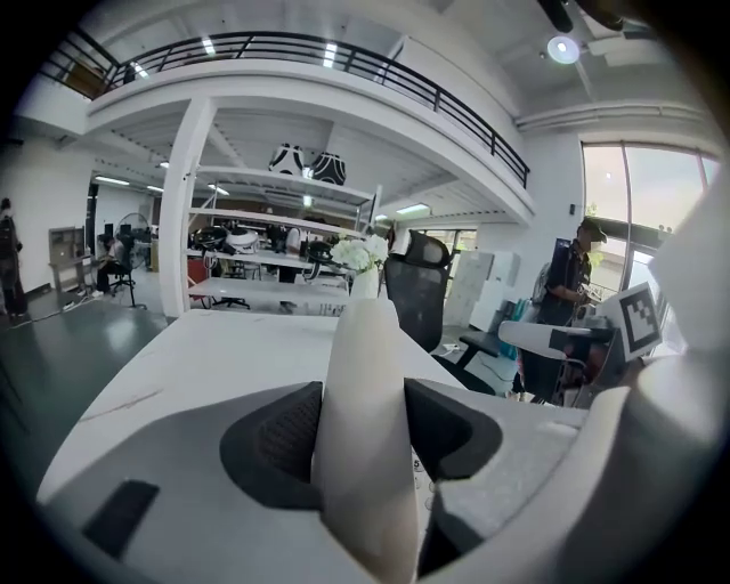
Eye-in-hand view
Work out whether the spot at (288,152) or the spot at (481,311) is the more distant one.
the spot at (481,311)
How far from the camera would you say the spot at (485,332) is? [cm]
293 cm
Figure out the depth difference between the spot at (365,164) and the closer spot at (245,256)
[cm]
117 cm
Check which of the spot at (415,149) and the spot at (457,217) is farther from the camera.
the spot at (457,217)
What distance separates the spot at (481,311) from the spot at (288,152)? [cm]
402 cm
